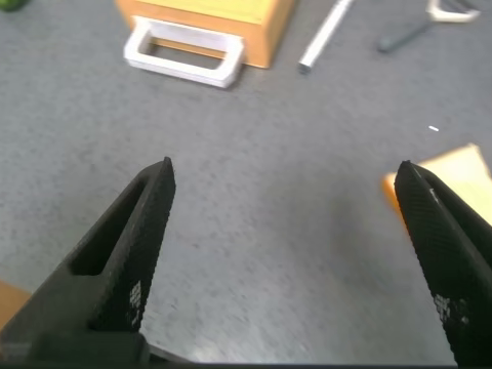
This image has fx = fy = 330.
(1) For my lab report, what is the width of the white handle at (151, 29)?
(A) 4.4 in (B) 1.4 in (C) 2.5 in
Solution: C
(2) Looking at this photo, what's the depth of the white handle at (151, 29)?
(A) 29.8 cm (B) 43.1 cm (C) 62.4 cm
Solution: B
